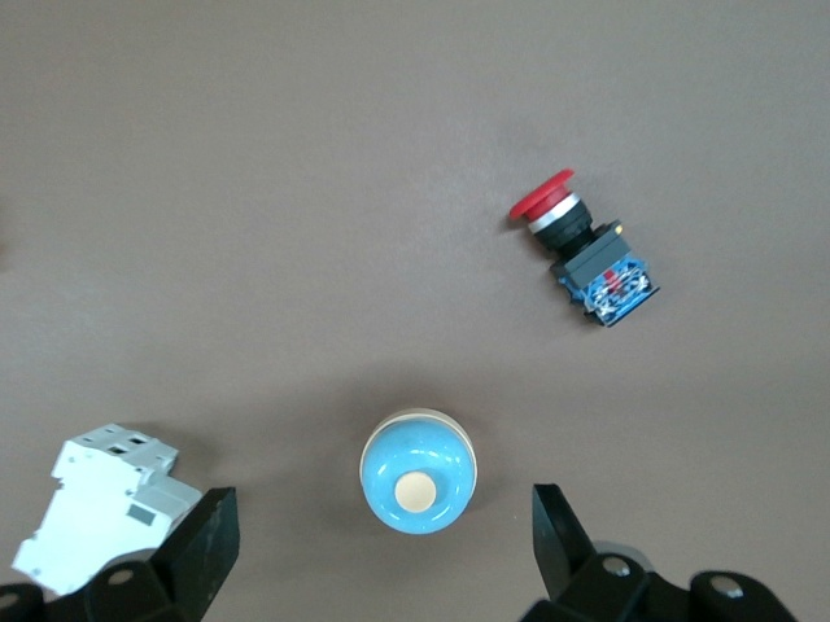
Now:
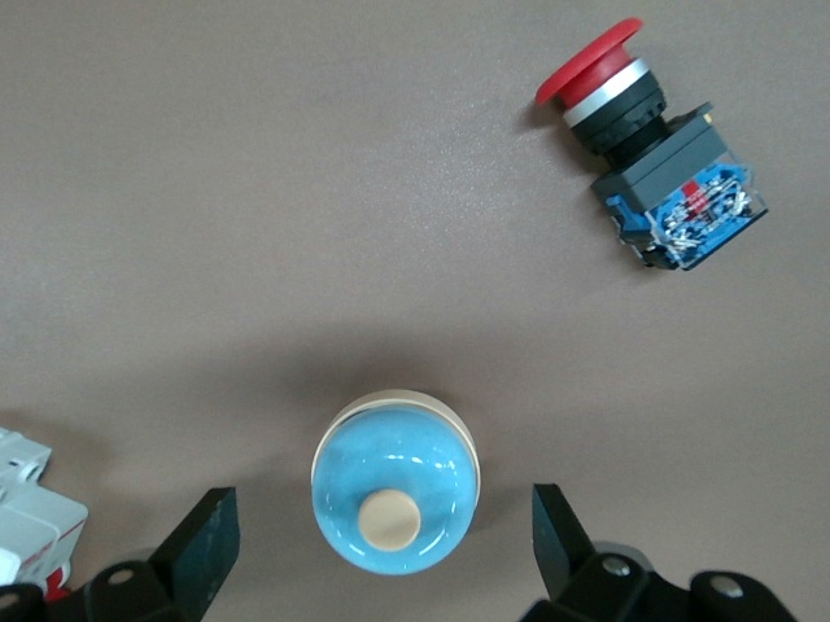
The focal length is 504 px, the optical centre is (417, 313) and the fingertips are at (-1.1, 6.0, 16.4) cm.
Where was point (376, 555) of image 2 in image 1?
[407, 518]
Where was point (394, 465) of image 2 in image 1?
[417, 457]
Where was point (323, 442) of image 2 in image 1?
[368, 443]
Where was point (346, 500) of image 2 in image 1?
[386, 482]
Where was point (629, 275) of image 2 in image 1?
[578, 328]
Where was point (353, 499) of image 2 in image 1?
[390, 481]
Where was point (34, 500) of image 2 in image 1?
[169, 485]
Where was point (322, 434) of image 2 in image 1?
[368, 438]
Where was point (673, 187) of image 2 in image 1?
[598, 273]
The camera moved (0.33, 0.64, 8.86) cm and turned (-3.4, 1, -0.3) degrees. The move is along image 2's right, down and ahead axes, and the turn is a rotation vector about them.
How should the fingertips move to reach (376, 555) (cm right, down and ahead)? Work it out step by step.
Match in image 1: (407, 518)
Lens distortion: small
Corrected for the turn = (407, 518) rotated by (3.4, -1, 0.3) degrees = (398, 484)
Disparity in y = 484 - 555 = -71 px
Pixels from centre = 484 - 313 = 171 px
Depth = (focal length · move down - pixels from centre · move ahead) / disparity = (504 · 0.64 - 171 · 8.86) / (-71) = (322.56 - 1515.06) / (-71) = -1192.5 / (-71) = 16.8 cm
Right of the camera = (x - centre x) · depth / focal length = (376 - 417) · 16.8 / 504 = -1.4 cm
Down from the camera = (y - centre y) · depth / focal length = (555 - 313) · 16.8 / 504 = 8.1 cm
Offset = (right, down, depth) - fingertips = (-1.4, 8.1, 16.8) - (-1.1, 6.0, 16.4) = (-0.3, 2.1, 0.4) cm
Would the fingertips close on that exact spot? no
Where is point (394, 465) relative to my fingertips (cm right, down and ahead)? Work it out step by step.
Match in image 1: (417, 457)
Lens distortion: small
Corrected for the turn = (417, 457) rotated by (3.4, -1, 0.3) degrees = (408, 425)
Disparity in y = 425 - 465 = -40 px
Pixels from centre = 425 - 313 = 112 px
Depth = (focal length · move down - pixels from centre · move ahead) / disparity = (504 · 0.64 - 112 · 8.86) / (-40) = (322.56 - 992.32) / (-40) = -669.76 / (-40) = 16.7 cm
Right of the camera = (x - centre x) · depth / focal length = (394 - 417) · 16.7 / 504 = -0.8 cm
Down from the camera = (y - centre y) · depth / focal length = (465 - 313) · 16.7 / 504 = 5.0 cm
Offset = (right, down, depth) - fingertips = (-0.8, 5.0, 16.7) - (-1.1, 6.0, 16.4) = (0.3, -1.0, 0.3) cm
Would the fingertips close on that exact spot? yes
